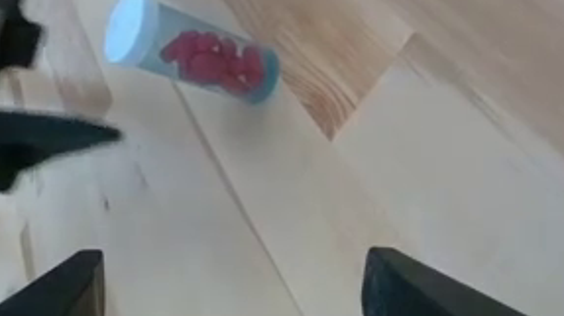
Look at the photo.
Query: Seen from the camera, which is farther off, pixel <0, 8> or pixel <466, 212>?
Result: Of pixel <0, 8> and pixel <466, 212>, the one sitting further away is pixel <0, 8>.
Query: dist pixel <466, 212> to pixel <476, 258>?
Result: The 3D distance between pixel <466, 212> and pixel <476, 258> comes to 1 cm.
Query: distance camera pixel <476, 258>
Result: In this image, the depth of pixel <476, 258> is roughly 16 cm.
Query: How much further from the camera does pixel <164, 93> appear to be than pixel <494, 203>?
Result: Taking pixel <494, 203> as the reference, pixel <164, 93> is farther away by 13 cm.
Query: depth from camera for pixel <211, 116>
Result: Seen from the camera, pixel <211, 116> lies at a depth of 26 cm.
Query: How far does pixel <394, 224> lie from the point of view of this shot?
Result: From where the picture was taken, pixel <394, 224> is about 19 cm away.
